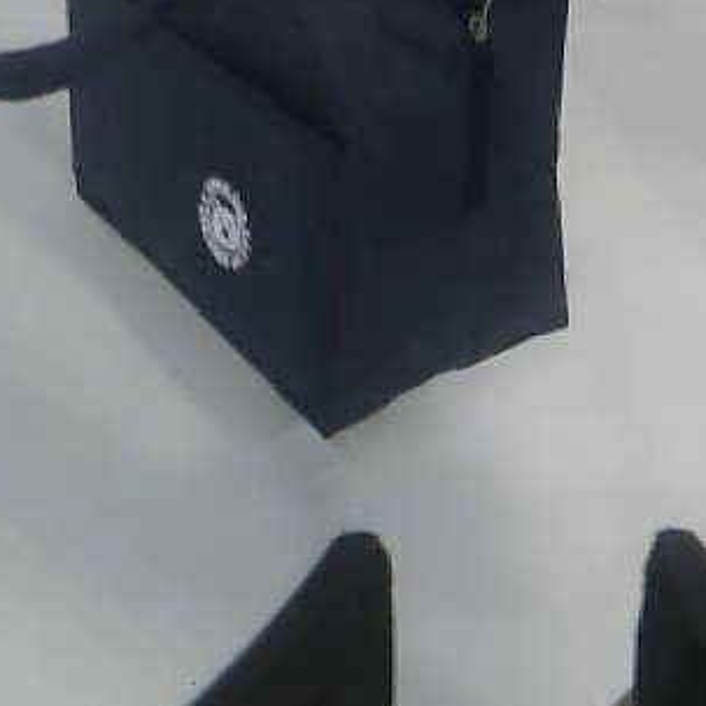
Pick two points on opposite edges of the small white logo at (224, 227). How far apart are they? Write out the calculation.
Real size: about 3.7 cm
Edge pixels: (215, 179), (233, 268)
Size in the image = sqrt((233 - 215)^2 + (268 - 179)^2) = 91 px
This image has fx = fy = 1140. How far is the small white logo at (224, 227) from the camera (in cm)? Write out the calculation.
Distance from the camera = focal length * real size / size in the image = 1140 * 3.7 / 91 = 46.4 cm
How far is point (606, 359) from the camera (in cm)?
55.1
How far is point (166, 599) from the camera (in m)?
0.435
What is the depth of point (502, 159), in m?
0.395
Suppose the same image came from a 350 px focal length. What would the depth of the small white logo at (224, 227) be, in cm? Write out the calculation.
Distance from the camera = focal length * real size / size in the image = 350 * 3.7 / 91 = 14.2 cm
